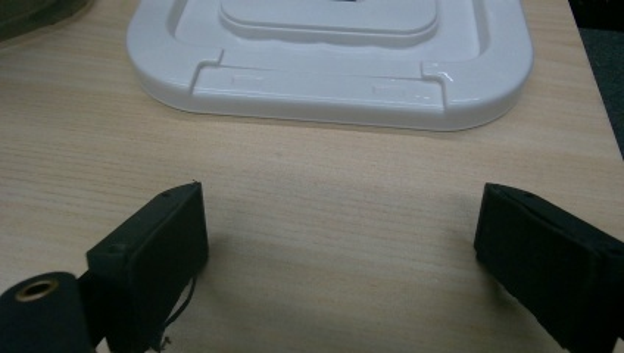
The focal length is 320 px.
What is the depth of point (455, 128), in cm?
12.3
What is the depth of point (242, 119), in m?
0.13
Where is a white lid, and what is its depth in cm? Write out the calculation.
Pixel: (414, 63)
Edge pixels: (134, 64), (530, 64)
Apparent size = 530 − 134 = 396 px
True size ≈ 15.5 cm
Distance from the camera = focal length × true size / apparent size = 320 × 15.5 / 396 = 12.5 cm
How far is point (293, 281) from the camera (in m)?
0.10
